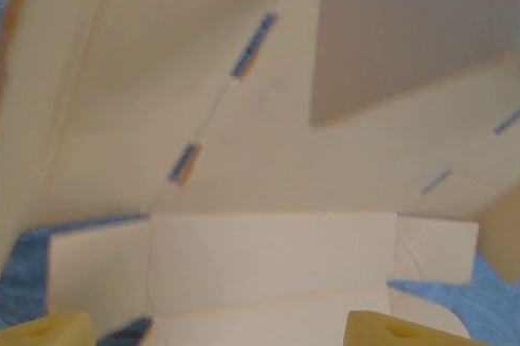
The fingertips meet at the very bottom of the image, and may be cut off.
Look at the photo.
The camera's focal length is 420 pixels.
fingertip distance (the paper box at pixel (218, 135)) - 5.7cm.
